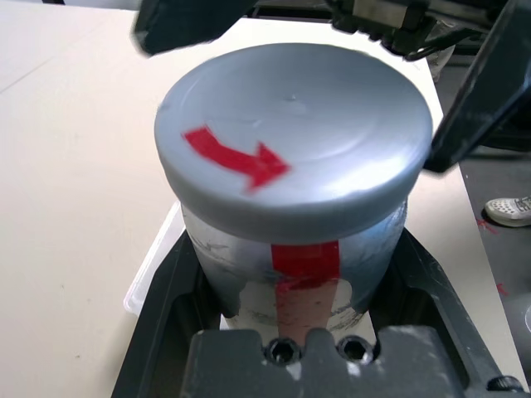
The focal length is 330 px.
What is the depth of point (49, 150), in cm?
35.4
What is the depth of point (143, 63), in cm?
50.6
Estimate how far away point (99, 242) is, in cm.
27.7
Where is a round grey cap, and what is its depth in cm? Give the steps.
Position in the image: (292, 144)
Endpoints: (155, 137), (428, 150)
Span in pixels = √((428 − 155)² + (150 − 137)²) = 273 px
Real span ≈ 5.7 cm
Distance from the camera = focal length × real span / span in pixels = 330 × 5.7 / 273 = 6.9 cm
